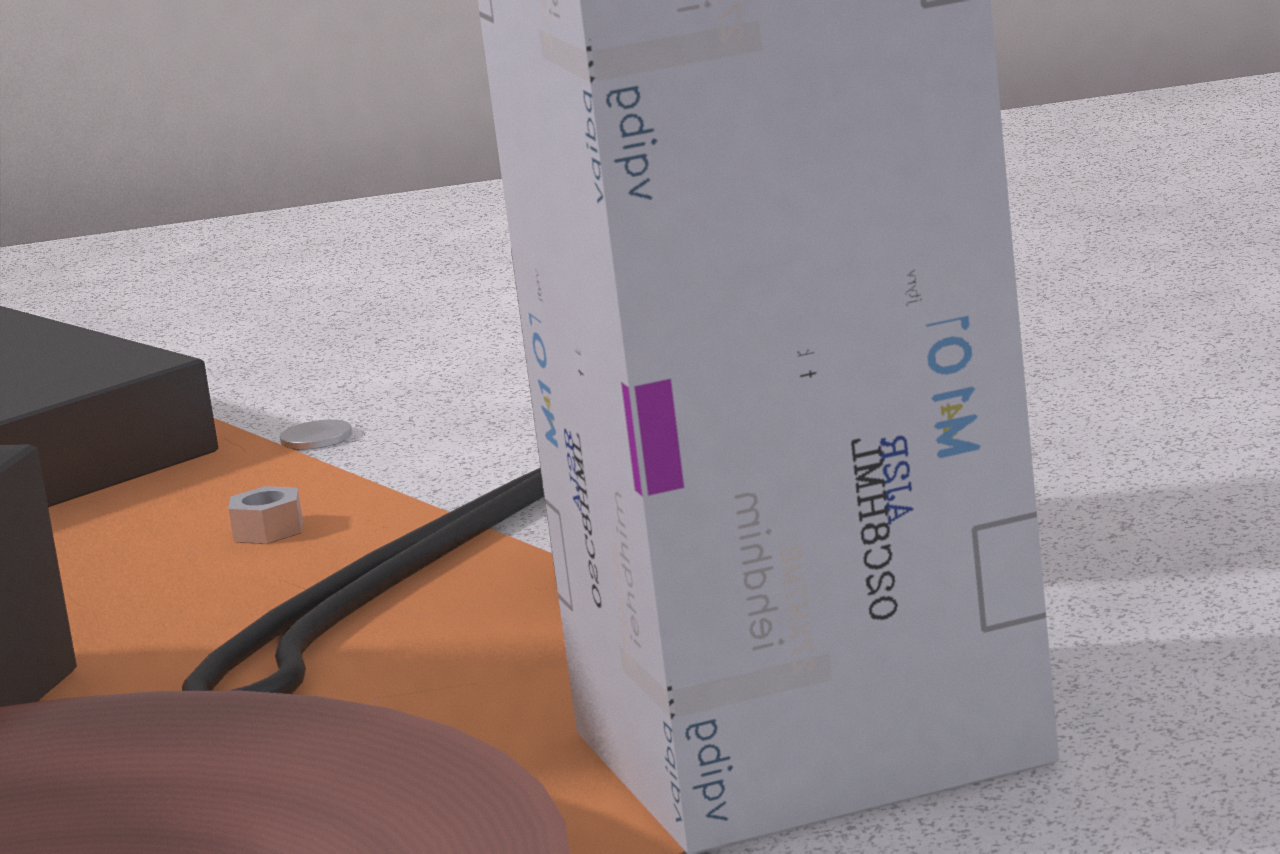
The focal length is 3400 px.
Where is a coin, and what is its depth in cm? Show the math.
Position in the image: (316, 434)
Edges: (280, 439), (351, 429)
Apparent span = √((351 − 280)² + (439 − 429)²) = 72 px
Actual span ≈ 1.8 cm
Distance from the camera = focal length × actual span / apparent span = 3400 × 1.8 / 72 = 85.0 cm
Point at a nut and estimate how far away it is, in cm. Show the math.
Position in the image: (265, 515)
Edges: (230, 521), (300, 509)
Apparent span = √((300 − 230)² + (521 − 509)²) = 71 px
Actual span ≈ 1.7 cm
Distance from the camera = focal length × actual span / apparent span = 3400 × 1.7 / 71 = 81.4 cm
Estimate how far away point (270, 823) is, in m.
0.616
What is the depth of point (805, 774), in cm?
60.3
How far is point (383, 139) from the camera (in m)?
1.167
